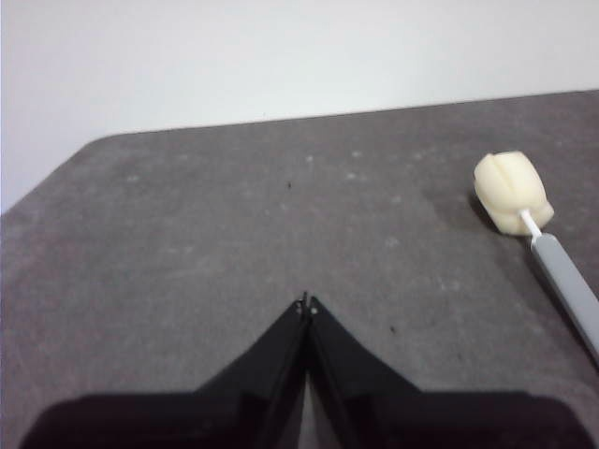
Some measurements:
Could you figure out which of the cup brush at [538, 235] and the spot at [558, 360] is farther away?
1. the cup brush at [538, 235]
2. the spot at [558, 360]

1

